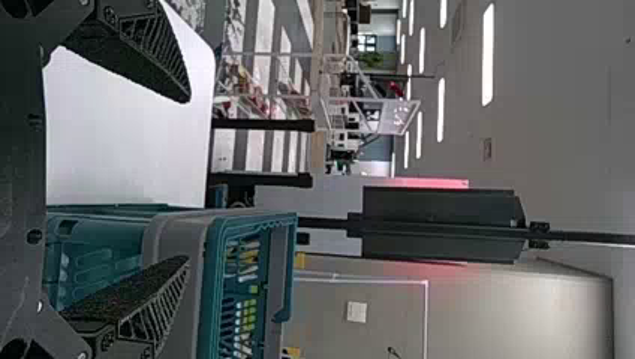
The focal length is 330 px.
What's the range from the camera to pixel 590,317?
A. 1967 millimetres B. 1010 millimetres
A
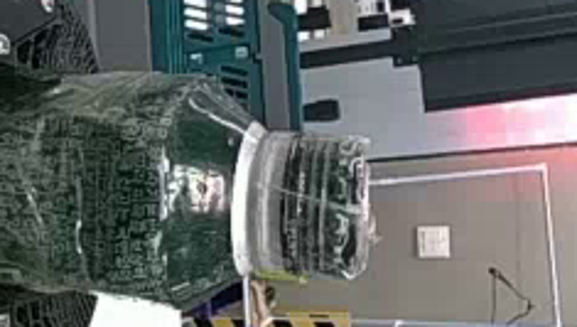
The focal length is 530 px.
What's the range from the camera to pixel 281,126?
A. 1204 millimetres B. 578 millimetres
B
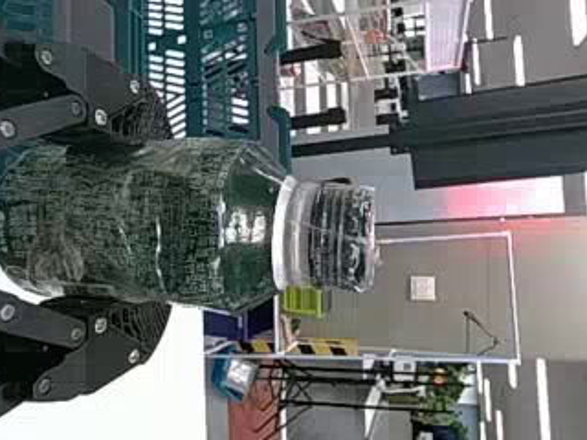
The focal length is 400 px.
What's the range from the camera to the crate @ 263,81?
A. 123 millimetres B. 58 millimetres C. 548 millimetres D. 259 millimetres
C
